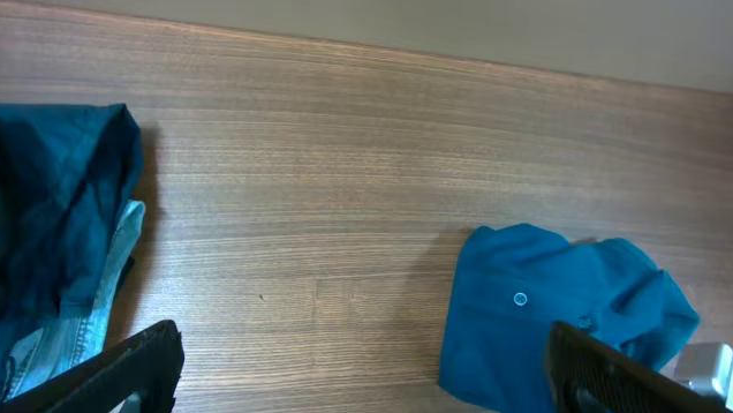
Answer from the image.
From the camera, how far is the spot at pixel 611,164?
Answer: Depth: 0.492 meters.
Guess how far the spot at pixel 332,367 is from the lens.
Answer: 0.361 meters or so.
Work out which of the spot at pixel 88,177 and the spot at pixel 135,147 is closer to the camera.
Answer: The spot at pixel 88,177 is closest.
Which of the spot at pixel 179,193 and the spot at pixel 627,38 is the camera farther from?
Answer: The spot at pixel 627,38 is more distant.
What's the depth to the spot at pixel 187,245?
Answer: Approximately 0.362 meters.
